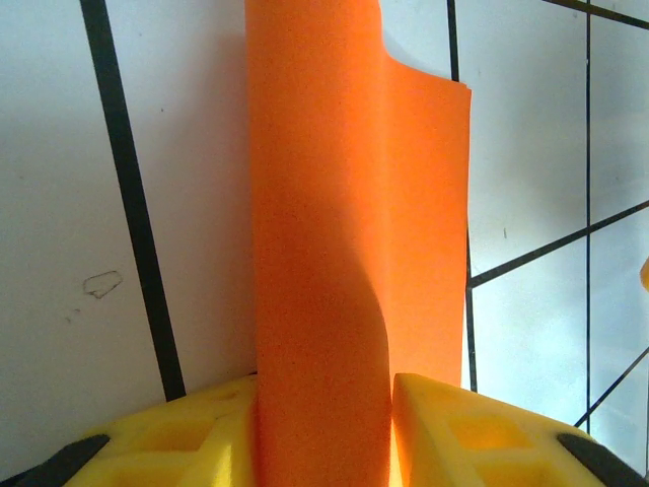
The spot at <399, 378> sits 8.8 cm from the camera.
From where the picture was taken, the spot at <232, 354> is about 8.9 cm away.
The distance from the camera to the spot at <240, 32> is 8.3 cm.
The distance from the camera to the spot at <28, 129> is 6.4 cm.
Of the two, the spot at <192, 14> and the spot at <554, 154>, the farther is the spot at <554, 154>.
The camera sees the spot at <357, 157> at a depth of 7.3 cm.
